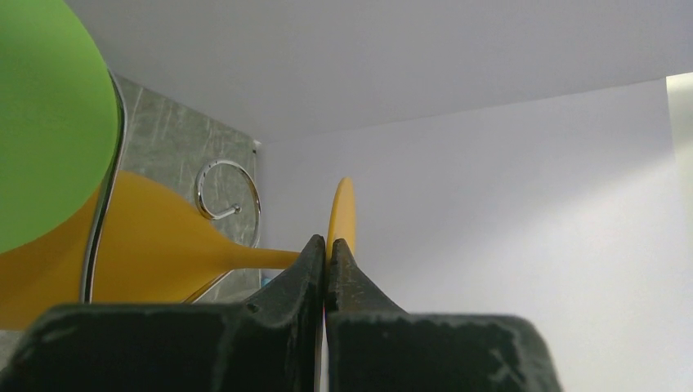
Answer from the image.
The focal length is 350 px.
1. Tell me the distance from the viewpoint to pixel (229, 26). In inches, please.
16.5 in
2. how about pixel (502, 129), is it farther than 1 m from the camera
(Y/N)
N
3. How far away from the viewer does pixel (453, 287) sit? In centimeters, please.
74.3 cm
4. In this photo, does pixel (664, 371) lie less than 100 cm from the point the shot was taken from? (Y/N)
Y
